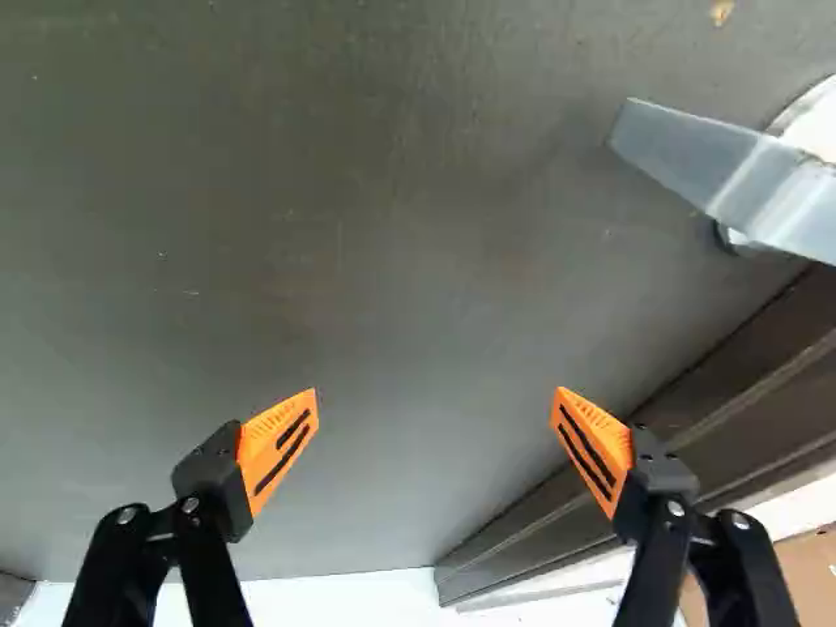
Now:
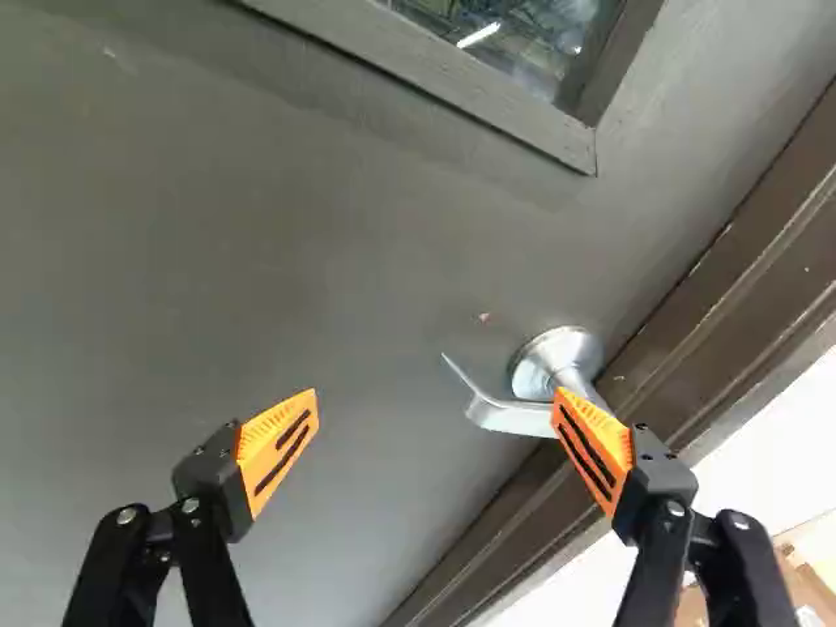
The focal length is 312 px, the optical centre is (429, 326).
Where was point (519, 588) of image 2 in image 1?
hidden
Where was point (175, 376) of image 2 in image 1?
[114, 196]
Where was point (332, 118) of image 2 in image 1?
out of view
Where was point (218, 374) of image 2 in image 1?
[183, 188]
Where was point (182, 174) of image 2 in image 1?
out of view
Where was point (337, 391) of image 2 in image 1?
[398, 229]
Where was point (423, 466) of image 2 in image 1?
[530, 375]
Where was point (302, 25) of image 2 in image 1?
out of view
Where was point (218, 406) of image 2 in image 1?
[207, 263]
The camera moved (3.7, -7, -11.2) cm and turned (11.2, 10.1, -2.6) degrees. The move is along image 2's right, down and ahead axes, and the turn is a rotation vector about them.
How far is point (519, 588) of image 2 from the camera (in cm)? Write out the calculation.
In image 1: hidden, so can't triangulate
Depth ≈ 37.7 cm
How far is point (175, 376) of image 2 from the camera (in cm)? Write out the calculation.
In image 1: (114, 196)
Lens distortion: too large to triangulate
Depth ≈ 21.5 cm
